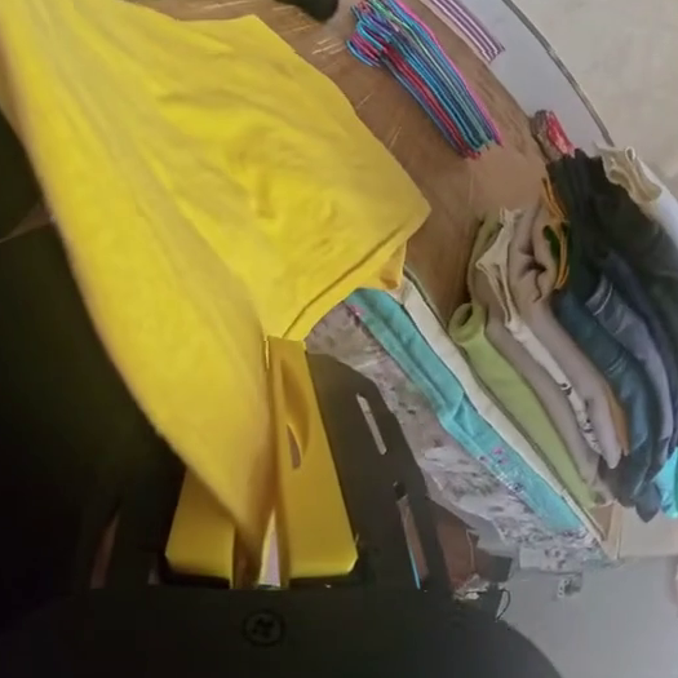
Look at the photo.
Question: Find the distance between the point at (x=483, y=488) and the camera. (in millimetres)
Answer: 846 mm

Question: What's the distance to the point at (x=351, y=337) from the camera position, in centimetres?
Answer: 56.1 cm

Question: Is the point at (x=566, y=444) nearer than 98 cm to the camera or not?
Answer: yes

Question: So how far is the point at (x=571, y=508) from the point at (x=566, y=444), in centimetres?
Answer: 34.1 cm

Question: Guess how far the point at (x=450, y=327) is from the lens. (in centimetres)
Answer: 54.5 cm

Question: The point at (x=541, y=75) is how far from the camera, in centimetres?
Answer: 173.5 cm

